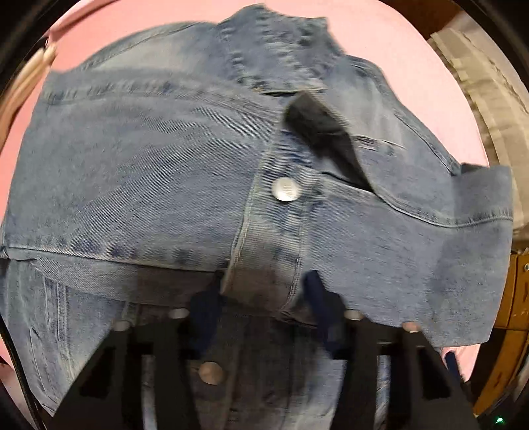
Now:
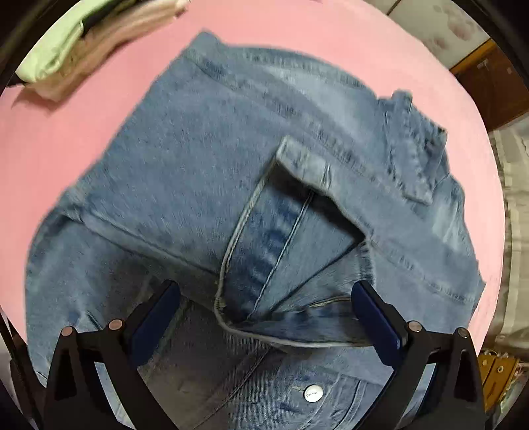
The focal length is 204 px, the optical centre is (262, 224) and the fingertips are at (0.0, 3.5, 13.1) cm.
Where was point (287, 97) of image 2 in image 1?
[106, 80]
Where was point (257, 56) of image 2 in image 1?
[92, 61]
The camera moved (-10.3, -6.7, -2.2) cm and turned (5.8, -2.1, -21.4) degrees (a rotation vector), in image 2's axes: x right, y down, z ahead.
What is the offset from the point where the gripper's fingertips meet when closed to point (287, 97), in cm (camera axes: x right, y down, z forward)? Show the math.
Same point in image 1: (106, 80)
Lens distortion: too large to triangulate
Depth ≈ 16.2 cm
Right of the camera ≈ 2.3 cm
Down from the camera ≈ -11.8 cm
From the fingertips = (right, down, depth) - fingertips = (2.3, -11.8, 16.2) - (0.0, 3.5, 13.1) = (2.3, -15.3, 3.1) cm
If I closed now, would that point be between the fingertips? no
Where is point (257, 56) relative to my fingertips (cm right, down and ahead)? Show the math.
Same point in image 1: (92, 61)
Lens distortion: too large to triangulate
Depth ≈ 16.7 cm
Right of the camera ≈ -0.5 cm
Down from the camera ≈ -18.6 cm
From the fingertips = (right, down, depth) - fingertips = (-0.5, -18.6, 16.7) - (0.0, 3.5, 13.1) = (-0.5, -22.1, 3.6) cm
If I closed now, would that point be between the fingertips? no
